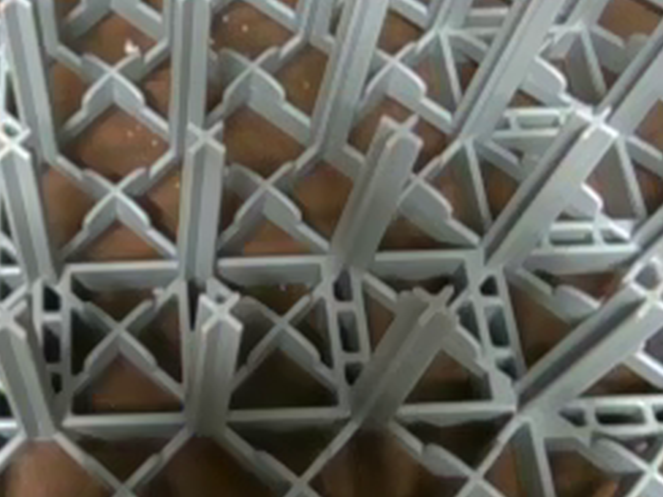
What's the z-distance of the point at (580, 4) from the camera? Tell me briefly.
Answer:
About 0.382 meters.
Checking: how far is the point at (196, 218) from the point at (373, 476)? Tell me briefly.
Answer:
Looks like 0.102 meters.
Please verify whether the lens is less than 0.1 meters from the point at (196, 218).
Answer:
no
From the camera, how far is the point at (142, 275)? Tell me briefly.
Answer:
0.301 meters or so.
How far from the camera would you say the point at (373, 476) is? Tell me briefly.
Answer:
0.291 meters, roughly.
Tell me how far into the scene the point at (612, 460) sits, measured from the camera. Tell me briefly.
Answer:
About 0.302 meters.
